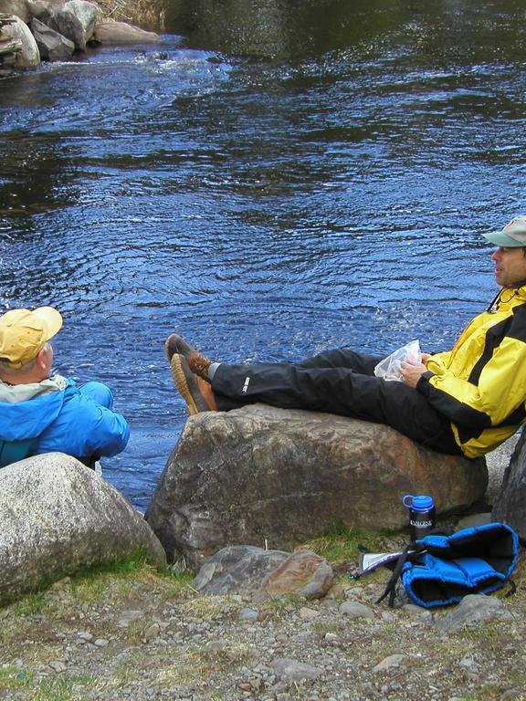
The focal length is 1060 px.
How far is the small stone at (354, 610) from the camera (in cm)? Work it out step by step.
Opposite edges: (339, 607), (374, 614)
Real size ~ 15.8 cm
Size in pixels = sqrt((374 - 339)**2 + (614 - 607)**2) = 36 px
Depth = focal length * real size / size in pixels = 1060 * 15.8 / 36 = 465.2 cm
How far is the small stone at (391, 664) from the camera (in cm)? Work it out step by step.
Opposite edges: (374, 666), (405, 659)
Real size ~ 12.0 cm
Size in pixels = sqrt((405 - 374)**2 + (666 - 659)**2) = 32 px
Depth = focal length * real size / size in pixels = 1060 * 12.0 / 32 = 397.5 cm
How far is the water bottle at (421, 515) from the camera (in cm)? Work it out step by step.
Opposite edges: (408, 494), (418, 539)
Real size ~ 23.3 cm
Size in pixels = sqrt((418 - 408)**2 + (539 - 494)**2) = 46 px
Depth = focal length * real size / size in pixels = 1060 * 23.3 / 46 = 536.9 cm
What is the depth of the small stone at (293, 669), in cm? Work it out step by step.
Opposite edges: (272, 665), (319, 676)
Real size ~ 18.5 cm
Size in pixels = sqrt((319 - 272)**2 + (676 - 665)**2) = 48 px
Depth = focal length * real size / size in pixels = 1060 * 18.5 / 48 = 408.5 cm
